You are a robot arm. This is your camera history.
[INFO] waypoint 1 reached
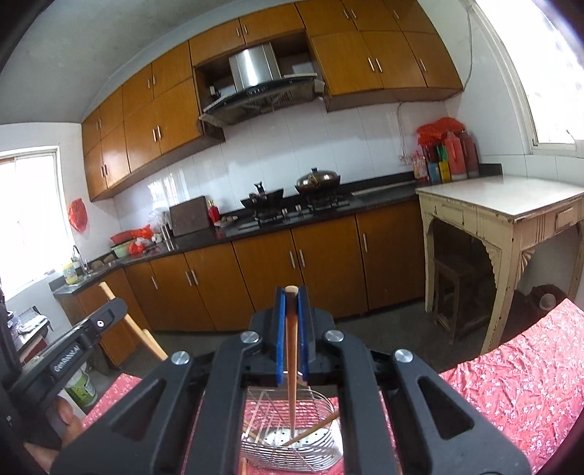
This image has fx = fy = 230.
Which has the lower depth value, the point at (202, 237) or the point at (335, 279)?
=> The point at (335, 279) is nearer.
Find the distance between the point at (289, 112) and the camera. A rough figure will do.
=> 1.6 meters.
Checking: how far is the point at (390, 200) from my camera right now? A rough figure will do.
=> Its depth is about 1.1 meters.
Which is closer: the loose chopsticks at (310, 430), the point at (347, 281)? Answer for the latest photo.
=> The loose chopsticks at (310, 430) is closest.
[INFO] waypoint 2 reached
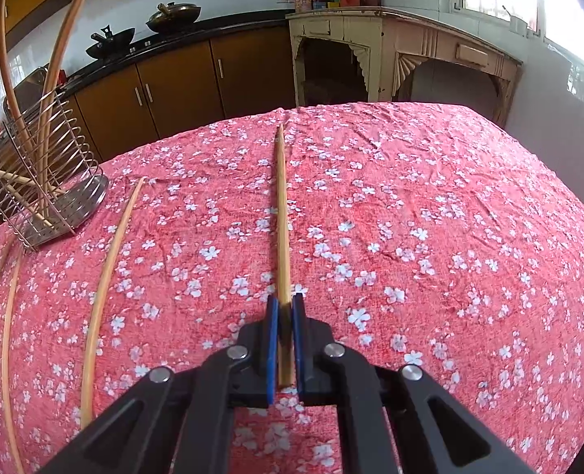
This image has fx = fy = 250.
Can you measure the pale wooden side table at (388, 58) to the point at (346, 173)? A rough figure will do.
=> Looks like 0.5 meters.
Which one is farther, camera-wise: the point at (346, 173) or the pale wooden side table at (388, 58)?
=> I think the pale wooden side table at (388, 58).
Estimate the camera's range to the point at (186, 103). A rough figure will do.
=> Somewhere near 1.1 meters.
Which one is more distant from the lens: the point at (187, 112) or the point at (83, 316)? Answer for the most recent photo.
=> The point at (187, 112) is the farther one.
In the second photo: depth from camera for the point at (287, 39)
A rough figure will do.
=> The point at (287, 39) sits about 1.0 meters away.
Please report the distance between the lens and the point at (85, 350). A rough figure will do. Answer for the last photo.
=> About 0.1 meters.
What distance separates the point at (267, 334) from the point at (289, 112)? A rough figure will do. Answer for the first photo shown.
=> The distance is about 1.8 meters.
